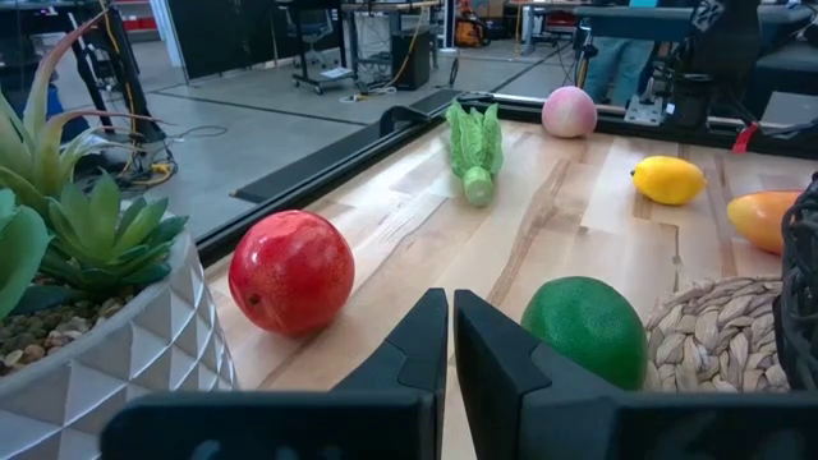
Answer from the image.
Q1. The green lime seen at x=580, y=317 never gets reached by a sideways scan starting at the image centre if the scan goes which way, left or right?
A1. left

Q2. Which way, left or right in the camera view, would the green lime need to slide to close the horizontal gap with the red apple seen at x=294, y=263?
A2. left

